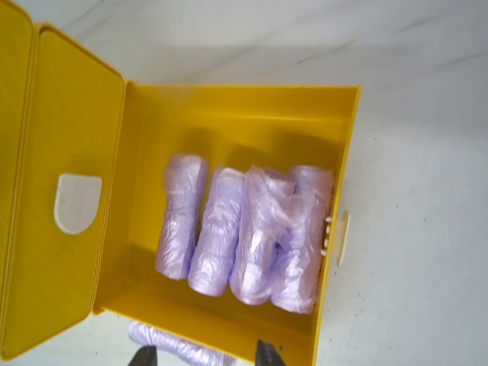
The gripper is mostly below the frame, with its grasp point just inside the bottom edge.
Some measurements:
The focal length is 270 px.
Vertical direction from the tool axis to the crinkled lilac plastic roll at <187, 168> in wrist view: up
